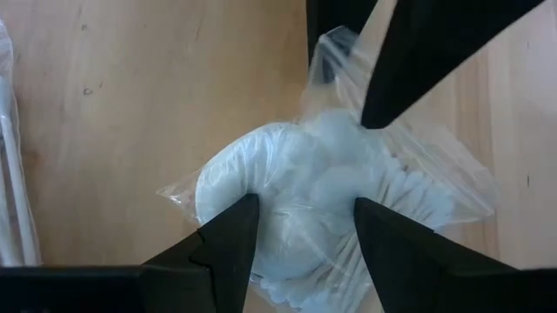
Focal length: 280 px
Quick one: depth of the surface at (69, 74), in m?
0.090 m
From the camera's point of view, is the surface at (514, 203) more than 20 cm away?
no
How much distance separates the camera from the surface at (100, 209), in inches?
3.5 in
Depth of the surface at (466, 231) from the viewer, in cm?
12.9 cm
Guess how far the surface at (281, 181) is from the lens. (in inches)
4.0 in
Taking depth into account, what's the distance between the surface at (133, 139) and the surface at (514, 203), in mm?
175 mm
